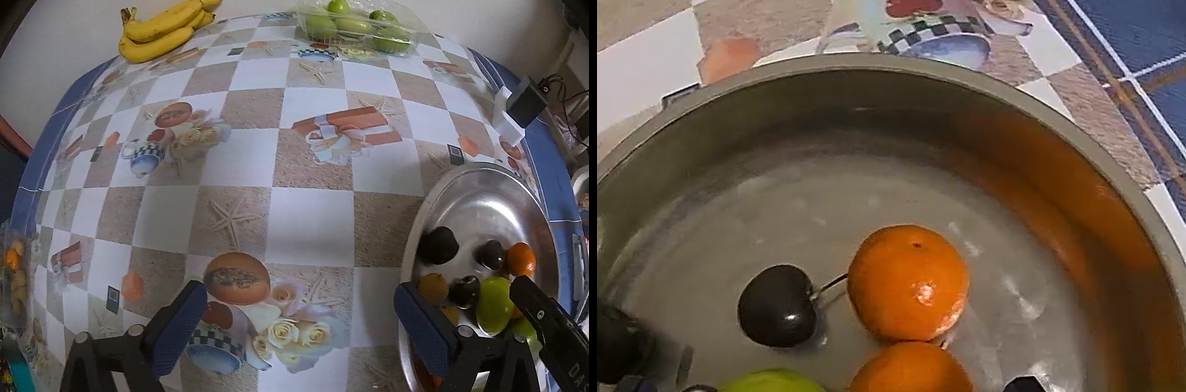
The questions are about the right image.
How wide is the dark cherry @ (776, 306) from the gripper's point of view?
Approx. 2.7 centimeters

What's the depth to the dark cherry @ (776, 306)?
Approx. 16.5 centimeters

